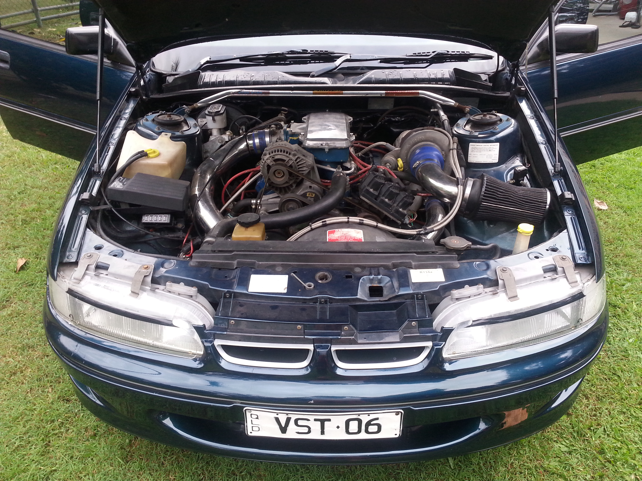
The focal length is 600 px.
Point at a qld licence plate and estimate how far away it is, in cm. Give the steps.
Location: (322, 424)
Edge pixels: (245, 423), (400, 426)
Apparent span = √((400 − 245)² + (426 − 423)²) = 155 px
True span ≈ 37.2 cm
Depth = focal length × true span ÷ apparent span = 600 × 37.2 ÷ 155 = 144.0 cm
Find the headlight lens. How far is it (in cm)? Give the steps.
Location: (522, 324)
Edge pixels: (446, 340), (605, 299)
Apparent span = √((605 − 446)² + (340 − 299)²) = 164 px
True span ≈ 40.0 cm
Depth = focal length × true span ÷ apparent span = 600 × 40.0 ÷ 164 = 146.3 cm
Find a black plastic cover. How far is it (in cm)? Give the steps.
Location: (151, 192)
Edge pixels: (107, 187), (189, 195)
Apparent span = √((189 − 107)² + (195 − 187)²) = 82 px
True span ≈ 24.5 cm
Depth = focal length × true span ÷ apparent span = 600 × 24.5 ÷ 82 = 179.3 cm
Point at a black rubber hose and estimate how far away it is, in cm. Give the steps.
Location: (295, 213)
Edge pixels: (205, 239), (347, 188)
Apparent span = √((347 − 205)² + (239 − 188)²) = 151 px
True span ≈ 43.5 cm
Depth = focal length × true span ÷ apparent span = 600 × 43.5 ÷ 151 = 172.8 cm
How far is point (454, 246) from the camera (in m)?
1.632
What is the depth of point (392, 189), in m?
1.841
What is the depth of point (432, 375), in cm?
142.6
